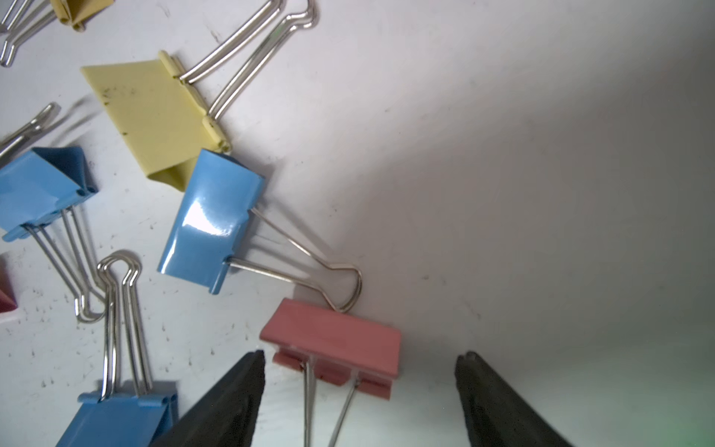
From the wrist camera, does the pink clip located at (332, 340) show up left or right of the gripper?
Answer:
Looks like left.
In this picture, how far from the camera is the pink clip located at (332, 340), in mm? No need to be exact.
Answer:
About 93 mm from the camera.
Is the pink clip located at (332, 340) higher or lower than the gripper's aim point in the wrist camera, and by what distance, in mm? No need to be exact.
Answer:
A correction of 9 mm up.
